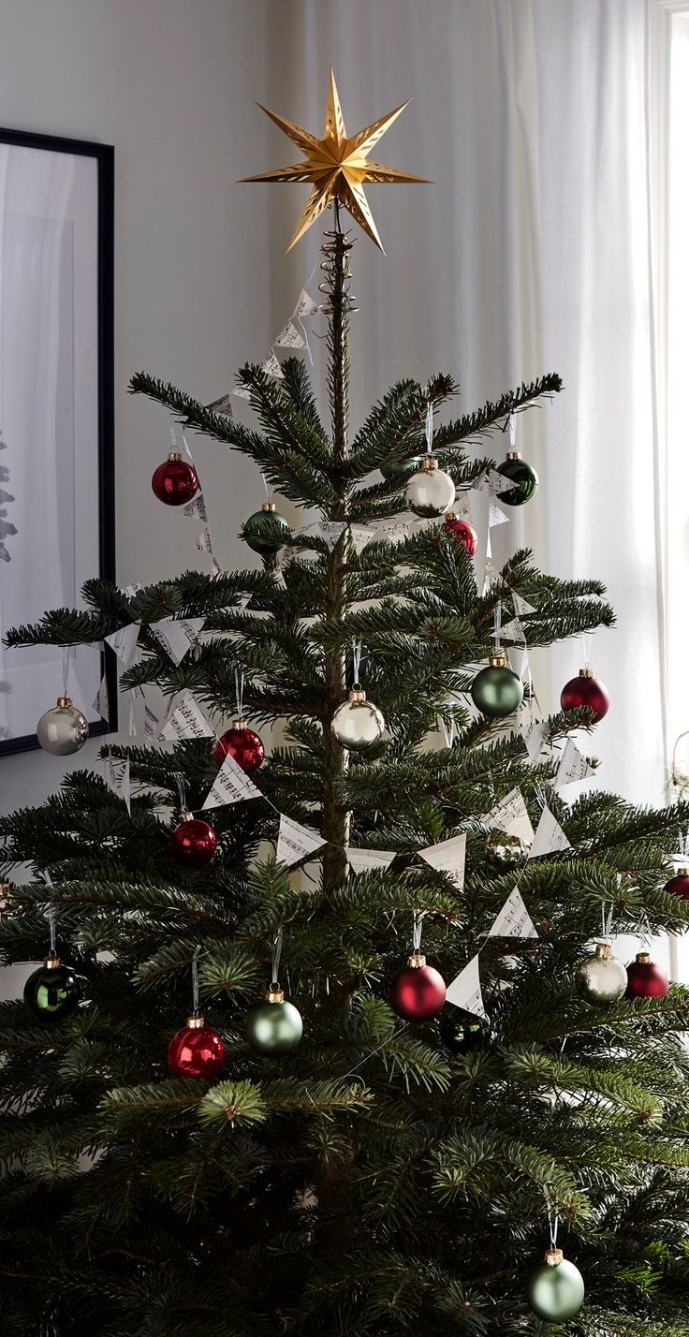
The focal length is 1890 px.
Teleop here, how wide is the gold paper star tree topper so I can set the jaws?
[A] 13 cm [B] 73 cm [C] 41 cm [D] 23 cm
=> D
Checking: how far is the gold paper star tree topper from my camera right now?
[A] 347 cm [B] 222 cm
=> B
